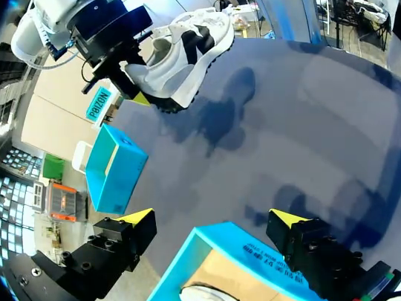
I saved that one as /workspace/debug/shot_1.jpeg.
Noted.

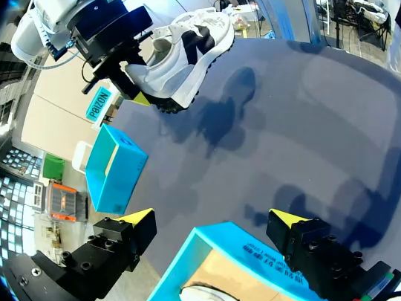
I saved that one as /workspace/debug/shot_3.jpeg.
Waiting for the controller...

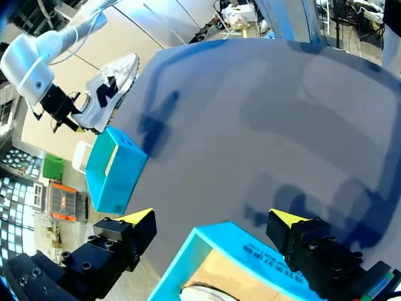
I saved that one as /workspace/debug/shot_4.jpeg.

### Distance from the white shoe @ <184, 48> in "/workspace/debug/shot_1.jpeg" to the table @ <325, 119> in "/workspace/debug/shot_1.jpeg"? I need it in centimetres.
About 35.0cm.

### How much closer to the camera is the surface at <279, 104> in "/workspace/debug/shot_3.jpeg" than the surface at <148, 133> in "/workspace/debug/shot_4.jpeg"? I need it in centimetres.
29.7cm.

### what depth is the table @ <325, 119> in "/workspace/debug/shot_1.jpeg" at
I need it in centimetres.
About 28.8cm.

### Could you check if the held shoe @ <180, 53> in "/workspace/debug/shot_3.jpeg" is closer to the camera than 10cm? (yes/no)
No.

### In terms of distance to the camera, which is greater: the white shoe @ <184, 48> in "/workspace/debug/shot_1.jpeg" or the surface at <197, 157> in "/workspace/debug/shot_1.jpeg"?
The surface at <197, 157> in "/workspace/debug/shot_1.jpeg".

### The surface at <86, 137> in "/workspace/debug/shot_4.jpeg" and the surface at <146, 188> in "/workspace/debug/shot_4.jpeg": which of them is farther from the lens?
The surface at <86, 137> in "/workspace/debug/shot_4.jpeg".

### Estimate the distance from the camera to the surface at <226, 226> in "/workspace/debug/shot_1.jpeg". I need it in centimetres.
About 31.0cm.

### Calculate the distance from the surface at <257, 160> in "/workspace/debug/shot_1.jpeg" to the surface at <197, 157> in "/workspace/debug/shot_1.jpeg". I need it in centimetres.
About 18.3cm.

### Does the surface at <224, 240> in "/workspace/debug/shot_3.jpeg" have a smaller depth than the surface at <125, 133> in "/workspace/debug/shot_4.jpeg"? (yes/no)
Yes.

